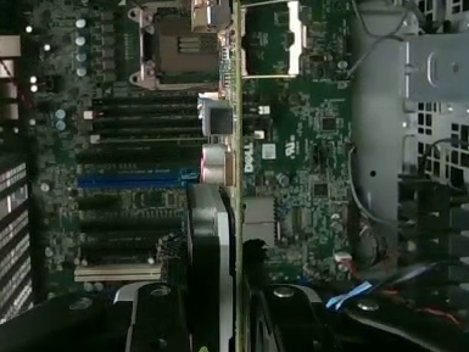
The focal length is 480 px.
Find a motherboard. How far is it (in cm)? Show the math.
Pixel: (117, 76)
Edge pixels: (20, 118), (350, 103)
Span in pixels = √((350 - 20)² + (118 - 103)²) = 330 px
True span ≈ 28.9 cm
Distance = focal length · true span / span in pixels = 480 · 28.9 / 330 = 42.0 cm
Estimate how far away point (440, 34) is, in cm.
34.2
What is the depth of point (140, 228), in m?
0.43
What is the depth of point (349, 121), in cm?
42.5
